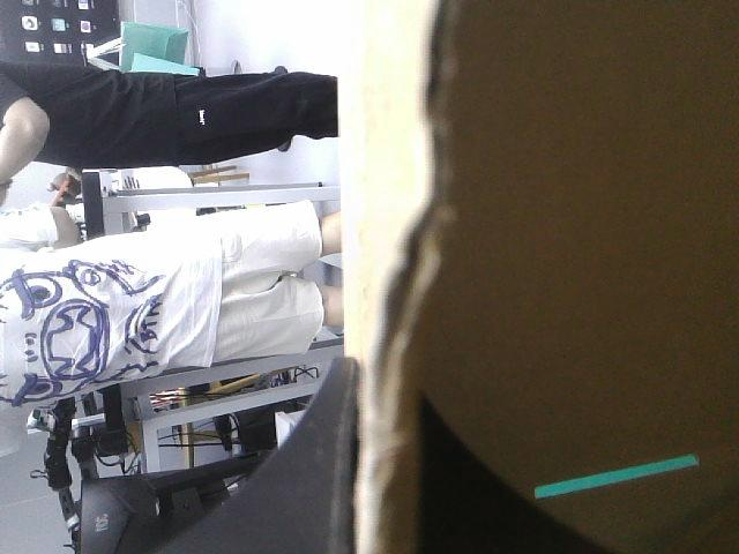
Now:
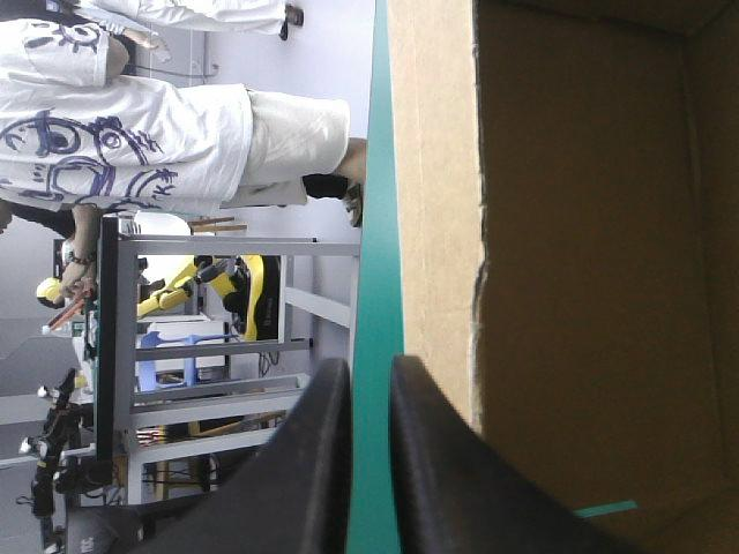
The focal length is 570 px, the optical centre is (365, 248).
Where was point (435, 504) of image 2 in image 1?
on the gripper
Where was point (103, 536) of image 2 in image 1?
[118, 512]
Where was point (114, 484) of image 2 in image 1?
[131, 451]
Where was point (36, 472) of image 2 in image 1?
[47, 445]
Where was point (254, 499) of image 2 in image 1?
on the gripper
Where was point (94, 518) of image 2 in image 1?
[108, 492]
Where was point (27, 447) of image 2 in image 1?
[33, 420]
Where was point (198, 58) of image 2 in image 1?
[179, 1]
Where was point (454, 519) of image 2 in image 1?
on the gripper
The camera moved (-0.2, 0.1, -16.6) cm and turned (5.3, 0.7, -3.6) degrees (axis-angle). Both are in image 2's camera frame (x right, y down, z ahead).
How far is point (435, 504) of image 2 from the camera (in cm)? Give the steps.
Match in image 1: it moves with the camera, so can't triangulate
Depth by eye ≈ 6.7 cm
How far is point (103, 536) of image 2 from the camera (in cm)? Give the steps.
Match in image 1: (118, 512)
Lens distortion: small
Corrected for the turn = (118, 512) rotated by (-5.3, -0.7, 3.6) degrees = (79, 563)
Disparity in y = 563 − 536 = 27 px
Pixels from centre = 563 − 248 = 315 px
Depth = (focal length × move down − pixels from centre × move ahead) / disparity = (570 × 0.1 − 315 × (-16.6)) / 27 = (57 − (-5229)) / 27 = 5286 / 27 = 195.8 cm
